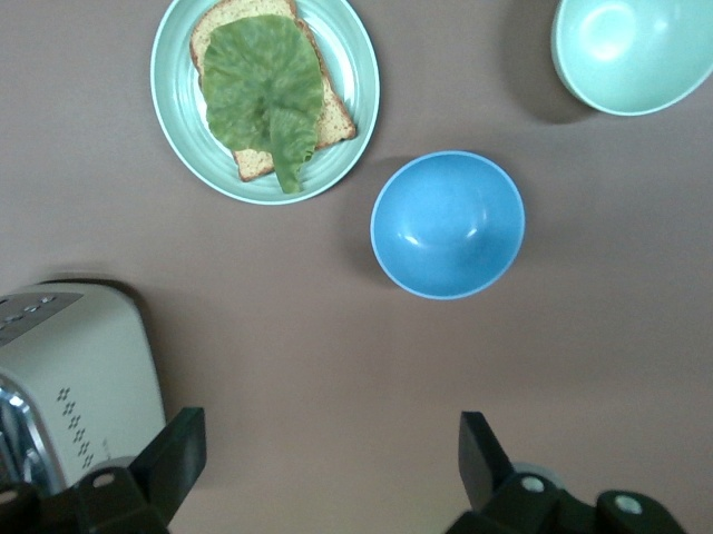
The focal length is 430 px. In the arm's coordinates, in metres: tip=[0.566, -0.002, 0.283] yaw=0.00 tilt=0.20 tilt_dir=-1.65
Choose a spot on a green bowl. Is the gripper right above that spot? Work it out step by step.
Green bowl: pixel (627, 56)
Spot straight below the gripper: (354, 249)
Offset right in the picture ≈ 0.244 m
Offset up in the picture ≈ 0.175 m
Picture right, in the arm's axes = (cos(yaw), sin(yaw)) = (cos(0.00), sin(0.00)) = (1.000, 0.000)
Picture up, in the arm's axes = (-sin(yaw), cos(yaw)) = (0.000, 1.000)
Move = offset right * picture right + offset up * picture up = 0.244 * (1.000, 0.000) + 0.175 * (0.000, 1.000) = (0.244, 0.175) m
New position = tip + move = (0.566, -0.002) + (0.244, 0.175) = (0.810, 0.173) m
Length of the move = sqrt(0.244^2 + 0.175^2) = 0.300 m
Lined up (within 0.02 m)? 0.300 >= 0.02, so no
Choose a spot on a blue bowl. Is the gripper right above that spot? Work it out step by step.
Blue bowl: pixel (449, 211)
Spot straight below the gripper: (354, 249)
Offset right in the picture ≈ 0.096 m
Offset up in the picture ≈ 0.038 m
Picture right, in the arm's axes = (cos(yaw), sin(yaw)) = (cos(0.00), sin(0.00)) = (1.000, 0.000)
Picture up, in the arm's axes = (-sin(yaw), cos(yaw)) = (0.000, 1.000)
Move = offset right * picture right + offset up * picture up = 0.096 * (1.000, 0.000) + 0.038 * (0.000, 1.000) = (0.096, 0.038) m
New position = tip + move = (0.566, -0.002) + (0.096, 0.038) = (0.662, 0.036) m
Length of the move = sqrt(0.096^2 + 0.038^2) = 0.103 m
Lined up (within 0.02 m)? 0.103 >= 0.02, so no
